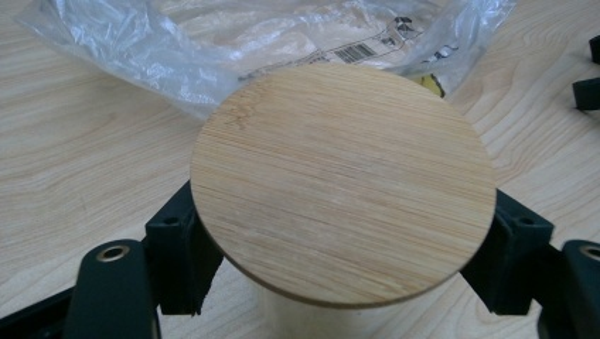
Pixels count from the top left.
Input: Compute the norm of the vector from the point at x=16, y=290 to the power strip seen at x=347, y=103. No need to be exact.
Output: I don't see the power strip anywhere in the frame.
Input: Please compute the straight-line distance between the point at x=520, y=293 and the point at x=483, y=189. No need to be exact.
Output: Just about 1in.
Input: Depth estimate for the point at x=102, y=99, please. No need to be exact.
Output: Roughly 10in from the viewpoint.
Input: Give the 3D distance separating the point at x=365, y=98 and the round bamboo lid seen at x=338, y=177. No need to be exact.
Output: Somewhere around 1in.
